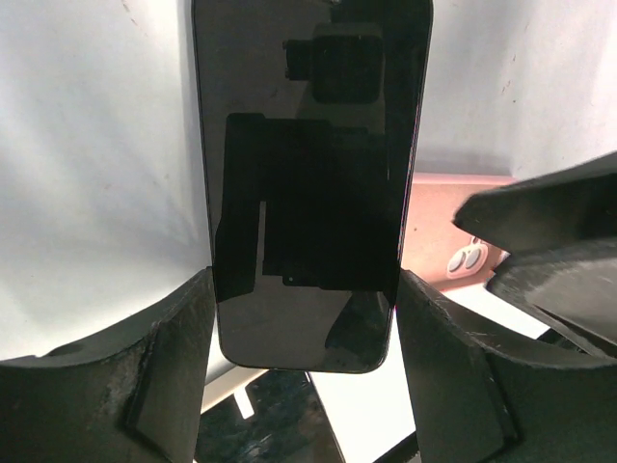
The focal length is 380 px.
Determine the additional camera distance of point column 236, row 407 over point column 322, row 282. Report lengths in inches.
1.5 inches, approximately.

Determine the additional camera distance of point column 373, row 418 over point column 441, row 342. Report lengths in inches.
7.4 inches, approximately.

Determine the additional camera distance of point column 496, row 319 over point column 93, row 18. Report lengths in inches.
8.7 inches, approximately.

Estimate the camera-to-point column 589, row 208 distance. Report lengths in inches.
Somewhere near 5.4 inches.

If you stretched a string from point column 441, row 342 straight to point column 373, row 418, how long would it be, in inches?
approx 8.7 inches

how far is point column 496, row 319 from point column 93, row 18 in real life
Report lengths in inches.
It's about 13.4 inches.

